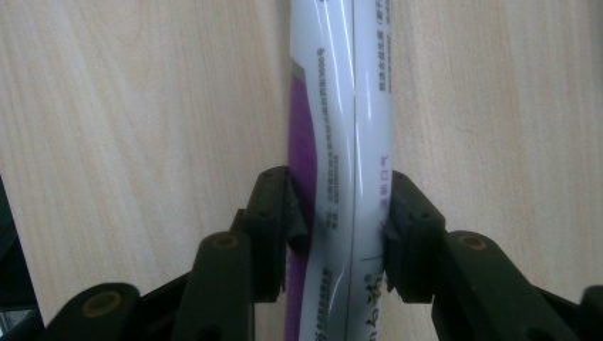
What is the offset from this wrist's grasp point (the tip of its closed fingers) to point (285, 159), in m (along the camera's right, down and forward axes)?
(-0.015, -0.010, 0.001)

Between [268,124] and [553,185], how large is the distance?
0.106 metres

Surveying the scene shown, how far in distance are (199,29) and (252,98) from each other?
0.030m

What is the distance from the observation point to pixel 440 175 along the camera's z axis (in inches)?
4.43

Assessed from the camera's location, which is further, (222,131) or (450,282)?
(222,131)

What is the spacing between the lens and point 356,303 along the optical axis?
81mm

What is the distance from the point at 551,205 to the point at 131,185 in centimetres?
15.7

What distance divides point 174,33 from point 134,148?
4.4 centimetres

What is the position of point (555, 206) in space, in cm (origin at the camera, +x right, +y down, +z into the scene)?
(9.4, 1.3, 11.3)

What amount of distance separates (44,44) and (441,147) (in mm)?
148

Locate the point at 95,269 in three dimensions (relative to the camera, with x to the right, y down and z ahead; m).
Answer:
(-0.082, 0.040, 0.123)

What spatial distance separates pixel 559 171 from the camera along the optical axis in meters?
0.111

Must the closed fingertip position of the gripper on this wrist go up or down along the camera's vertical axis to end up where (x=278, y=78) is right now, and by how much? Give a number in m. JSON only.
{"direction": "up", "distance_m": 0.039}

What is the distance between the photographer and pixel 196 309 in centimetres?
5.0

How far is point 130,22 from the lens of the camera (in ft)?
0.355

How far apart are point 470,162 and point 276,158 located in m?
0.070

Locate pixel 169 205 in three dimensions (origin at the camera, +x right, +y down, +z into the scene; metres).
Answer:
(-0.050, 0.013, 0.118)

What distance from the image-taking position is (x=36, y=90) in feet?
0.372

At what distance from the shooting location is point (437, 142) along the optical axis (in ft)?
0.364

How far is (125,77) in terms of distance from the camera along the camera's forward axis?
11.1cm

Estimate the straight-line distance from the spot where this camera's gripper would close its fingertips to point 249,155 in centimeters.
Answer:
3.0

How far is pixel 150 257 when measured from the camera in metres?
0.122

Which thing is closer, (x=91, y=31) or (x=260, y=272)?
(x=260, y=272)

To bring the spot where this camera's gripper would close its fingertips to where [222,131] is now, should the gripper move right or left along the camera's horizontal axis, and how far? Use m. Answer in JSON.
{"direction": "left", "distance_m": 0.037}
